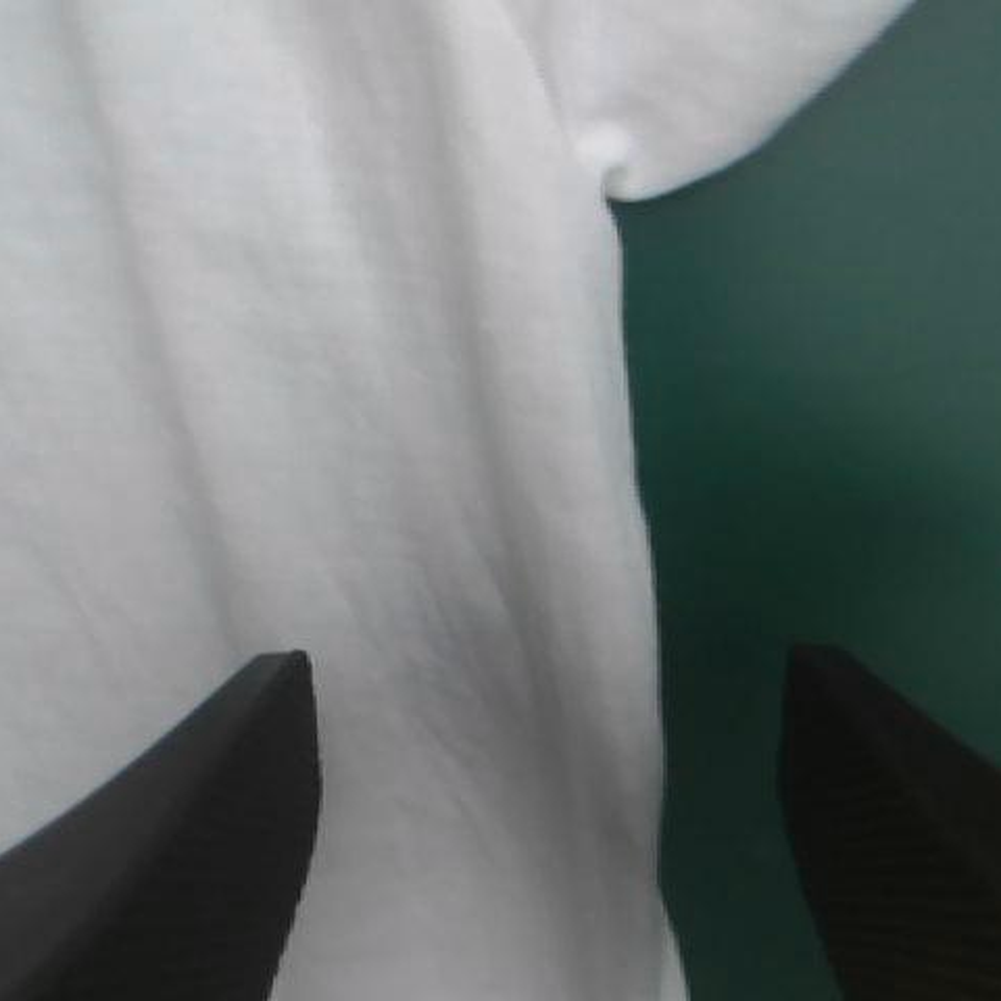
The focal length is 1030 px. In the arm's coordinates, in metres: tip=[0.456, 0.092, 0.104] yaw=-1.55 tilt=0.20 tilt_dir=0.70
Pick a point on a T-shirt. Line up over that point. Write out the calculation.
T-shirt: at (242, 359)
Where the gripper would land: (551, 661)
Error right in the picture ≈ -0.040 m
Error up in the picture ≈ 0.041 m
Picture right, in the arm's axes = (cos(yaw), sin(yaw)) = (cos(-1.55), sin(-1.55)) = (0.021, -1.000)
Picture up, in the arm's axes = (-sin(yaw), cos(yaw)) = (1.000, 0.021)
Move = error right * picture right + error up * picture up = -0.040 * (0.021, -1.000) + 0.041 * (1.000, 0.021) = (0.040, 0.041) m
New position = tip + move = (0.456, 0.092) + (0.040, 0.041) = (0.496, 0.133) m
Length of the move = sqrt(0.040^2 + 0.041^2) = 0.057 m
Lined up already (within 0.02 m)? 0.057 >= 0.02, so no
